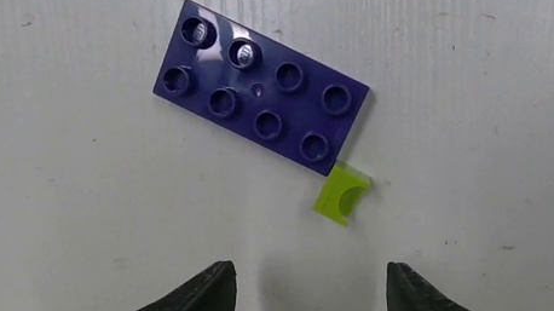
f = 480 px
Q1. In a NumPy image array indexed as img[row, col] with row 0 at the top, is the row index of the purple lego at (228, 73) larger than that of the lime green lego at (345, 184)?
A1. no

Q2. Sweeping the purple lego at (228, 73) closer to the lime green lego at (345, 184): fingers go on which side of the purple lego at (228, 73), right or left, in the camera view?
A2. left

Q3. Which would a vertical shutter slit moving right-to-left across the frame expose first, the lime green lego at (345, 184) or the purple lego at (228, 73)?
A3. the lime green lego

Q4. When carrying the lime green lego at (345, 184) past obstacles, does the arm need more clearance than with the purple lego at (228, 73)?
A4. no

